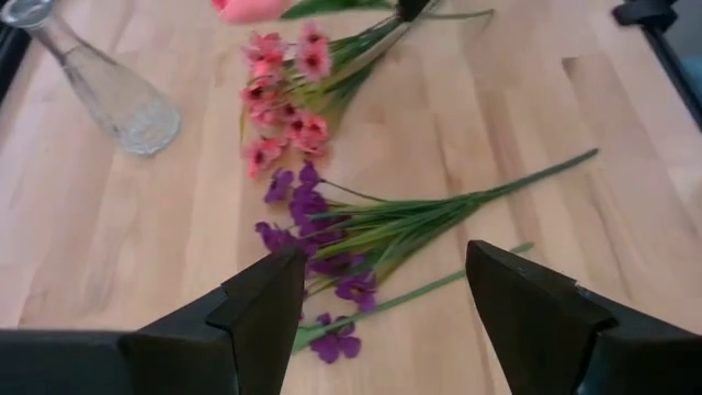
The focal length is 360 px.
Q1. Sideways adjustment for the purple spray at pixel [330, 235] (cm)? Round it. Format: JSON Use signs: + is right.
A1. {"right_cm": -3}

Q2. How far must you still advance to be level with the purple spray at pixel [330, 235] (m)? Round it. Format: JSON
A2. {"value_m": 0.16}

